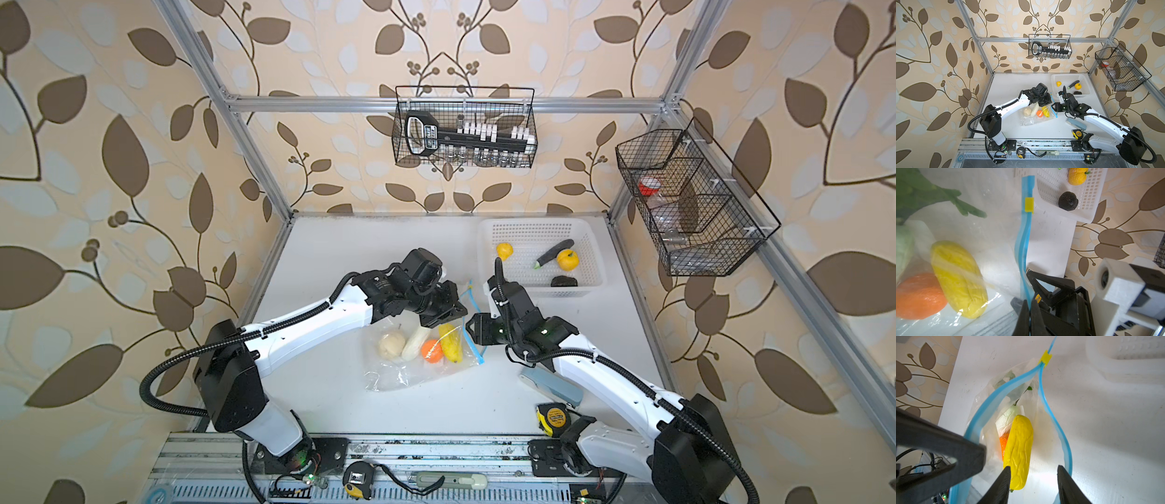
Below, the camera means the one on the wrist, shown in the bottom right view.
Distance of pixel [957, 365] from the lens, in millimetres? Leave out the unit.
492
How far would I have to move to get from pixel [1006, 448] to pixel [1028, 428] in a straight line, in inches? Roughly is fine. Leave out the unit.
2
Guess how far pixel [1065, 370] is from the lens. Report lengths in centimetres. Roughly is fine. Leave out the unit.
23
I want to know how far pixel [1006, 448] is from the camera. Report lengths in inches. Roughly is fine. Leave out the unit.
7
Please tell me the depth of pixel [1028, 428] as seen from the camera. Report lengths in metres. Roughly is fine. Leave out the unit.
0.18
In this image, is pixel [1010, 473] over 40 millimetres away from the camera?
yes
